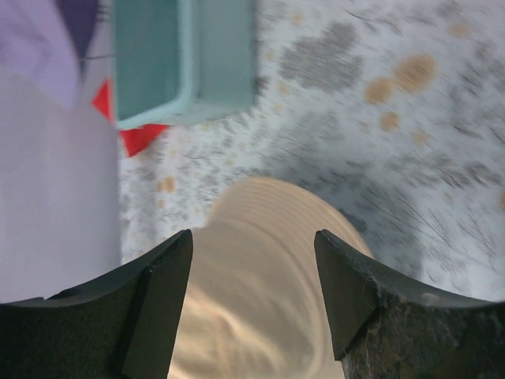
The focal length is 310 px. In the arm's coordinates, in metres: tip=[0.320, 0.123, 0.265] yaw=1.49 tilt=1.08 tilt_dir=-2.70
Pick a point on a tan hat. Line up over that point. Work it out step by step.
Tan hat: pixel (255, 323)
Spot straight below the gripper: (417, 209)
Gap right in the picture ~ -0.050 m
Gap up in the picture ~ -0.076 m
Picture right, in the arm's axes = (cos(yaw), sin(yaw)) = (cos(1.49), sin(1.49)) = (0.081, 0.997)
Picture up, in the arm's axes = (-sin(yaw), cos(yaw)) = (-0.997, 0.081)
Move = gap right * picture right + gap up * picture up = -0.050 * (0.081, 0.997) + (-0.076) * (-0.997, 0.081) = (0.072, -0.056) m
Goal = tip + move = (0.320, 0.123) + (0.072, -0.056) = (0.392, 0.067) m
Distance to move = sqrt(0.072**2 + (-0.056)**2) = 0.091 m
Already lined up (within 0.02 m)? 0.091 >= 0.02, so no
